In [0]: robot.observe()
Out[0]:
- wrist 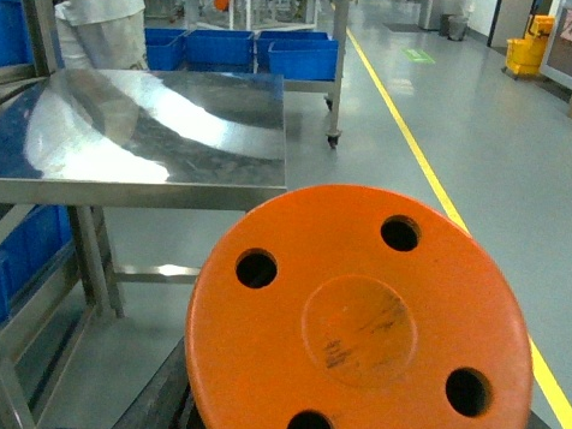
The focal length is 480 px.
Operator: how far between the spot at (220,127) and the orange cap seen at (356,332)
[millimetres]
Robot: ~817 millimeters
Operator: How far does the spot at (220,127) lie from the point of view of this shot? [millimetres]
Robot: Its depth is about 855 millimeters.
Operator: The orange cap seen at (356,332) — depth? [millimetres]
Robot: Roughly 66 millimeters from the viewpoint.
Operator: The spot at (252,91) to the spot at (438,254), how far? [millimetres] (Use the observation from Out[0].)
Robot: Roughly 1035 millimeters.
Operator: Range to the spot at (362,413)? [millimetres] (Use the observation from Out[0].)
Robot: Its depth is about 64 millimeters.
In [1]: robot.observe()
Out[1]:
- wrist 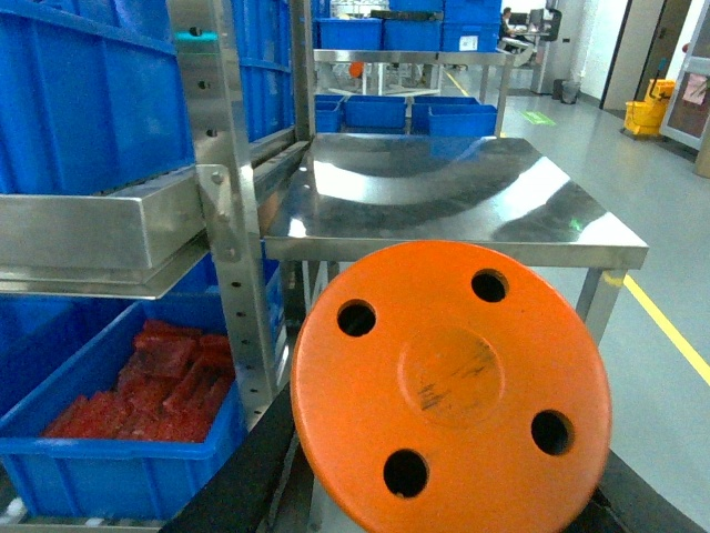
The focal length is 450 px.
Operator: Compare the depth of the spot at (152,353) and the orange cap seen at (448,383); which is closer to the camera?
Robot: The orange cap seen at (448,383), it seems.
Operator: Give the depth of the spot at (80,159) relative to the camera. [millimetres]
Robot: It's about 453 millimeters away.
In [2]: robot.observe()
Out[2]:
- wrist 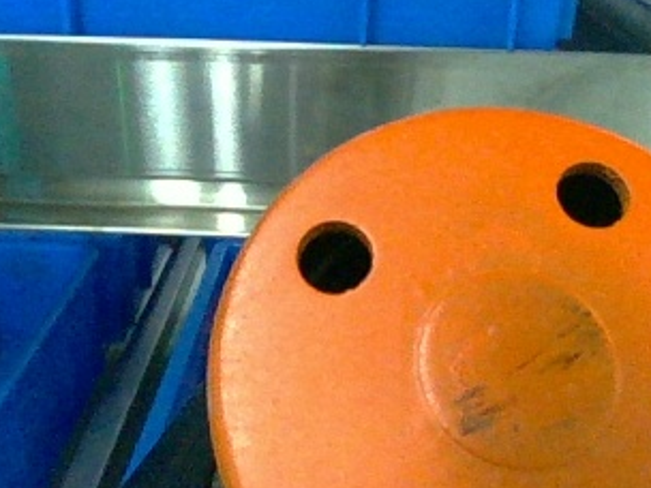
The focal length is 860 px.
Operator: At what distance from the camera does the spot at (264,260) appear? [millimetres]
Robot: Maybe 69 millimeters.
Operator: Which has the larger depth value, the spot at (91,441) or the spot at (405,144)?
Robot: The spot at (91,441) is farther.
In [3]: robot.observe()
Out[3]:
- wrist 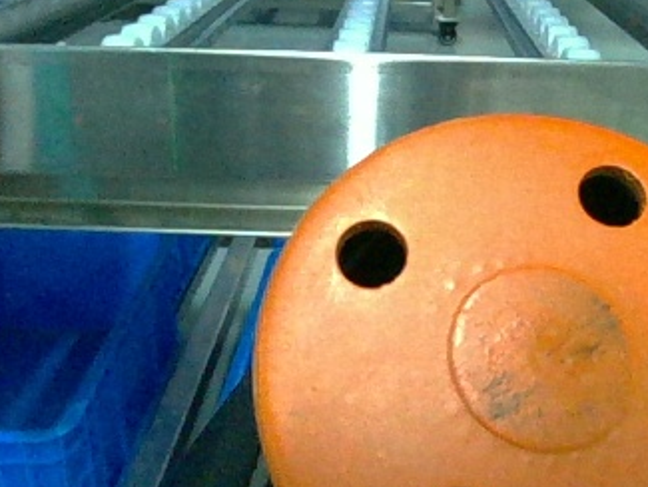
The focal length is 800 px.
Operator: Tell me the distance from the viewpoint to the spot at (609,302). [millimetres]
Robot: Maybe 65 millimeters.
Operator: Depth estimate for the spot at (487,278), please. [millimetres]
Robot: The camera is 66 millimeters from the spot at (487,278).
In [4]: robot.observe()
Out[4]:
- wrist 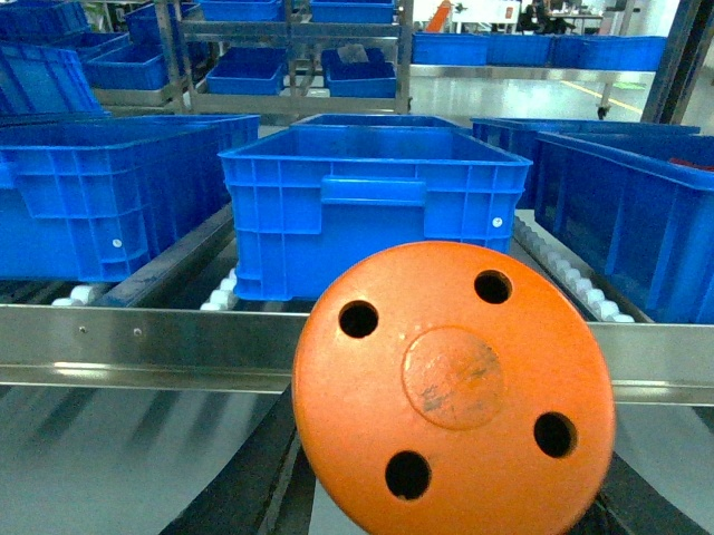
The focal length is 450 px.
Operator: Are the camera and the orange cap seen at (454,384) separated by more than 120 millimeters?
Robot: nope
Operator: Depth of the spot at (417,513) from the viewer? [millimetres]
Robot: It's 62 millimeters away.
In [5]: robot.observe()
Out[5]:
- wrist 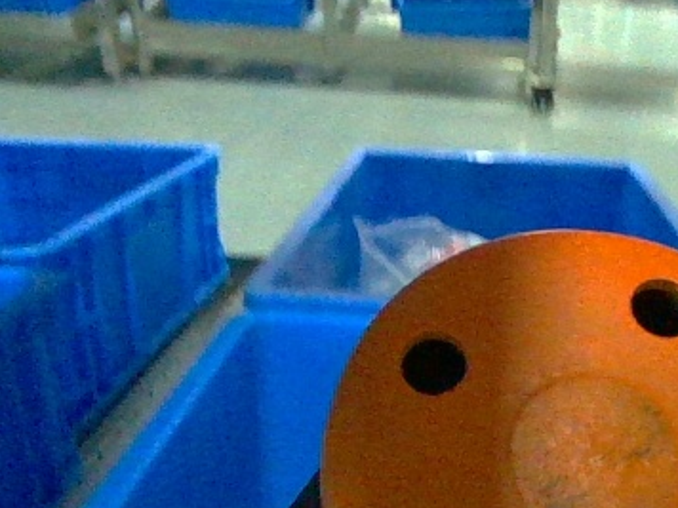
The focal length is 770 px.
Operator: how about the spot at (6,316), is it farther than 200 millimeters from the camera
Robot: yep
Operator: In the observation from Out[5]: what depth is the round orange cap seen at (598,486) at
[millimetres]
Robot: The round orange cap seen at (598,486) sits about 60 millimeters away.
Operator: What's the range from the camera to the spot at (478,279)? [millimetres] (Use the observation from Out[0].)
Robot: Around 68 millimeters.
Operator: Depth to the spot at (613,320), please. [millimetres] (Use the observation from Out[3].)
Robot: I'd estimate 64 millimeters.
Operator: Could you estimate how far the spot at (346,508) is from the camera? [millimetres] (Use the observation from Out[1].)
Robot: It's roughly 63 millimeters from the lens.
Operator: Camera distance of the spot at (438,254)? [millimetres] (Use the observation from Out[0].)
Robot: It's roughly 68 millimeters from the lens.
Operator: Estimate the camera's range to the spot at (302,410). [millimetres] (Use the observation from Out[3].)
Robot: It's roughly 66 millimeters from the lens.
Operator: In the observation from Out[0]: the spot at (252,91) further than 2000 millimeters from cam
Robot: nope
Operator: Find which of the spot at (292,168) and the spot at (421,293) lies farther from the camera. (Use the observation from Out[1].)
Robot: The spot at (292,168) is the farther one.
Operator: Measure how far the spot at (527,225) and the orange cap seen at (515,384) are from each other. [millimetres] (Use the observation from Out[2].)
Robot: Looks like 12 millimeters.
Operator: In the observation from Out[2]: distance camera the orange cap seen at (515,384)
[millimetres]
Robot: That's 66 millimeters.
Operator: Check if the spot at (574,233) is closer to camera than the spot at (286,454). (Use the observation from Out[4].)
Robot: nope
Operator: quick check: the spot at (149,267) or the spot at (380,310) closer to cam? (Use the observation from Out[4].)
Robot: Going with the spot at (380,310).
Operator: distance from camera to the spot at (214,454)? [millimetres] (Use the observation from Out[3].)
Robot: Somewhere near 77 millimeters.
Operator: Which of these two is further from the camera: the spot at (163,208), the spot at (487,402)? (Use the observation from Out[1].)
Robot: The spot at (163,208), by depth.
